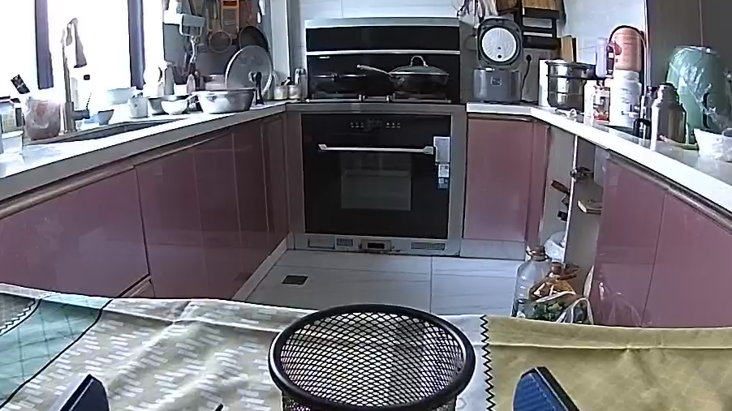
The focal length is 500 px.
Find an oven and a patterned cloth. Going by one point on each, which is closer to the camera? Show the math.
Oven: pixel (378, 181), depth ≈ 250.5 cm
Patterned cloth: pixel (669, 408), depth ≈ 26.9 cm
Compare the depths: 26.9 < 250.5
Closer: patterned cloth
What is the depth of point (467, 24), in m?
2.574
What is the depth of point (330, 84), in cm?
261.1
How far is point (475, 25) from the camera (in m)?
2.548
